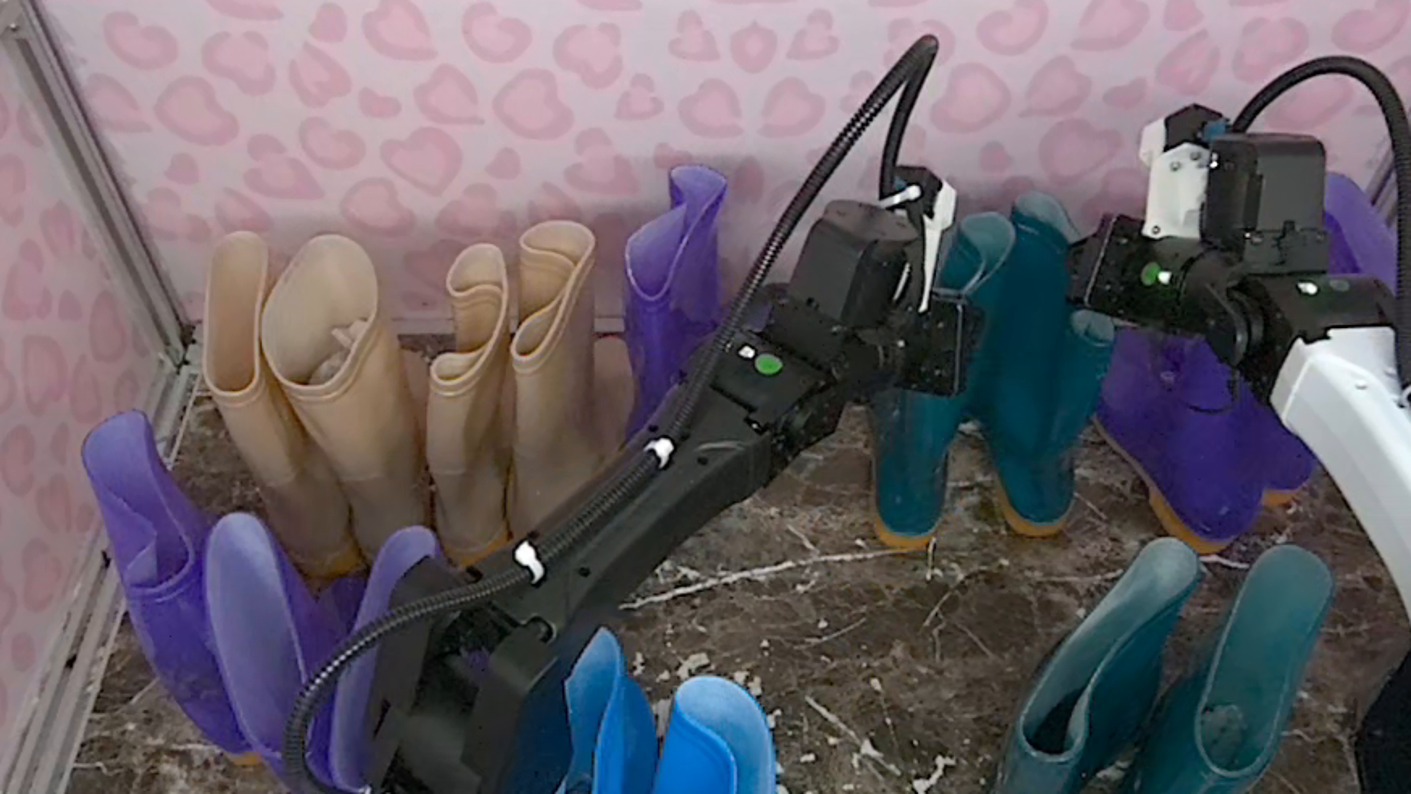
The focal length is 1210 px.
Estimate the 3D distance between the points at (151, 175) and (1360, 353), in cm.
100.6
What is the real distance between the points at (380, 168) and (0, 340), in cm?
35.3
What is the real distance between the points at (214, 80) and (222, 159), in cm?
8.9
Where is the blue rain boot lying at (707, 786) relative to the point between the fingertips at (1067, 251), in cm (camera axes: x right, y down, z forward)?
-27.7, 32.8, -25.7
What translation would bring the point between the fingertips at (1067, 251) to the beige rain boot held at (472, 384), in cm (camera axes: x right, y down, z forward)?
-43.7, 10.3, -6.7
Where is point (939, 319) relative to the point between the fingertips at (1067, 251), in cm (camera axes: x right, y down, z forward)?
-12.2, 6.2, -12.0
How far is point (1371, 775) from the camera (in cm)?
56.2
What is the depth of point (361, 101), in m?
1.07
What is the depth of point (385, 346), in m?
0.88
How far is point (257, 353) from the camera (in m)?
0.85
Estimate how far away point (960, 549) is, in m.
1.06
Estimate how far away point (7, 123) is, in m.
1.00
